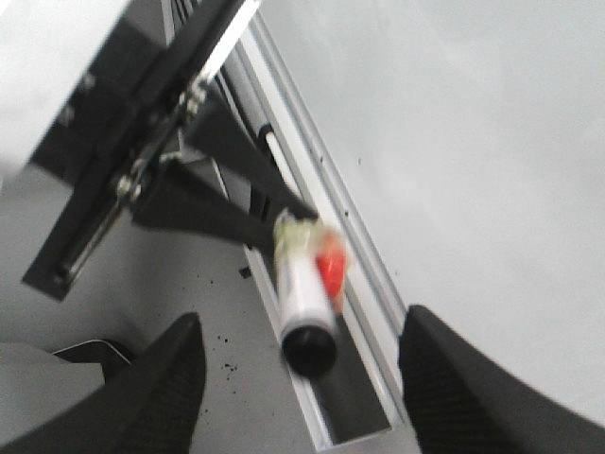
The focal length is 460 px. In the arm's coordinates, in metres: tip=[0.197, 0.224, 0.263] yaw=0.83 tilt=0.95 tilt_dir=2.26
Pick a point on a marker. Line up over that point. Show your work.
Marker: at (303, 303)
Spot straight below the gripper: (308, 342)
Offset right in the picture ≈ -0.001 m
Offset up in the picture ≈ 0.010 m
Picture right, in the arm's axes = (cos(yaw), sin(yaw)) = (cos(0.83), sin(0.83)) = (0.675, 0.738)
Picture up, in the arm's axes = (-sin(yaw), cos(yaw)) = (-0.738, 0.675)
Move = offset right × picture right + offset up × picture up = -0.001 × (0.675, 0.738) + 0.010 × (-0.738, 0.675) = (-0.008, 0.006) m
Target = tip + move = (0.197, 0.224) + (-0.008, 0.006) = (0.189, 0.230) m
Distance to move = √((-0.008)² + 0.006²) = 0.010 m
Lined up already (within 0.02 m)? 0.010 < 0.02, so yes
